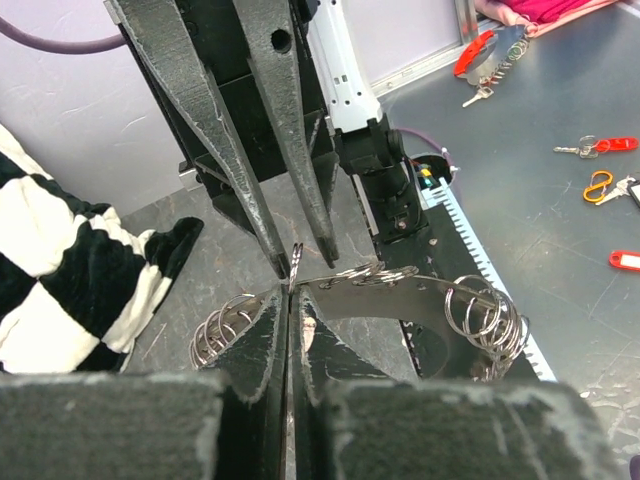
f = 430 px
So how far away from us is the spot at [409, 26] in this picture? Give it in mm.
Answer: 821 millimetres
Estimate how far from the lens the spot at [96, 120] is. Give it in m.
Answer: 0.837 metres
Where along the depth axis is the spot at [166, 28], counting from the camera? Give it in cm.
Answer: 15.0 centimetres
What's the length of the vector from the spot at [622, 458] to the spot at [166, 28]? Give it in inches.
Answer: 19.0 inches
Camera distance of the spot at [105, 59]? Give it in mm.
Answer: 763 millimetres
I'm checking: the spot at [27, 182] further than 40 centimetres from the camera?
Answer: Yes
